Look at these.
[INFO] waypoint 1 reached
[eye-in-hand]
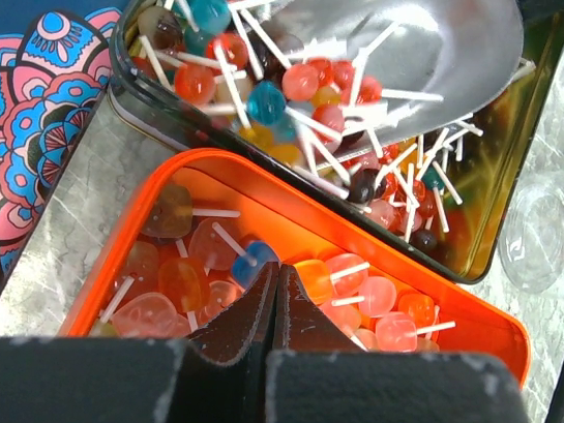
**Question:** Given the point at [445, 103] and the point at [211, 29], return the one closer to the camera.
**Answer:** the point at [211, 29]

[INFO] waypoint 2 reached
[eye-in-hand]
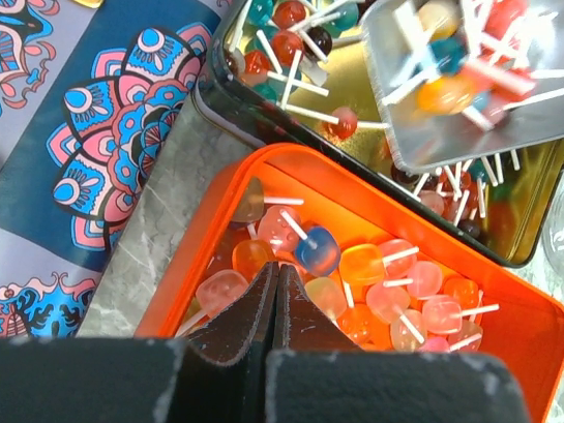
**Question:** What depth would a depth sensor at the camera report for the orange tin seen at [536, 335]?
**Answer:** approx. 20.6 centimeters

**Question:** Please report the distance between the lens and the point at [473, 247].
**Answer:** approx. 17.4 centimeters

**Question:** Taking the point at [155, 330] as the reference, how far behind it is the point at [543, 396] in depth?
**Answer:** approx. 5.1 centimeters

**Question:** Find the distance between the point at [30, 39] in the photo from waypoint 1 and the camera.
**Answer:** approx. 14.4 centimeters

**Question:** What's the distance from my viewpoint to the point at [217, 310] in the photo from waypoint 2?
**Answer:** approx. 17.6 centimeters

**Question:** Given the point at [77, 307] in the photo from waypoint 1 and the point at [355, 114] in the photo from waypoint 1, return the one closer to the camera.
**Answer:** the point at [77, 307] in the photo from waypoint 1

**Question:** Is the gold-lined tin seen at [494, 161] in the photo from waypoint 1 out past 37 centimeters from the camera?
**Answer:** no

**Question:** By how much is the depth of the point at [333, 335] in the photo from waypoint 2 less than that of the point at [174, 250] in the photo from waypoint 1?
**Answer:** 8.4 centimeters

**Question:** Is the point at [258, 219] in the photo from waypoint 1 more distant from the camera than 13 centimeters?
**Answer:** yes

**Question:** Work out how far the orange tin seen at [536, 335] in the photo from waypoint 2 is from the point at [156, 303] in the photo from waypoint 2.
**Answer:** approx. 19.2 centimeters

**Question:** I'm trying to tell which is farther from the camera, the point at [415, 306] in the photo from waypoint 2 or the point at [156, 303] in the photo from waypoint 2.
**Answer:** the point at [415, 306] in the photo from waypoint 2

